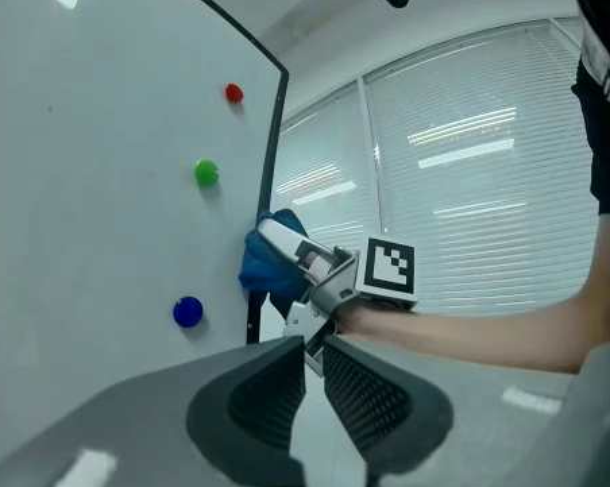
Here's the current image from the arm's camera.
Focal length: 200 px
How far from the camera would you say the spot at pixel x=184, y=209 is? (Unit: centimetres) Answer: 21.0 cm
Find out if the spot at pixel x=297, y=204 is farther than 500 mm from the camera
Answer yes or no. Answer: Yes
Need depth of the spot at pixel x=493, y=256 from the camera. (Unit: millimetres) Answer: 489 mm
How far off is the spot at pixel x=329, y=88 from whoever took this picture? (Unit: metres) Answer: 1.010 m
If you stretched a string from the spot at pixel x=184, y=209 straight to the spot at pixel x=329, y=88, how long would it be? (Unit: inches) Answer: 48.1 in
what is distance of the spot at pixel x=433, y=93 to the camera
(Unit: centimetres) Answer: 64.4 cm
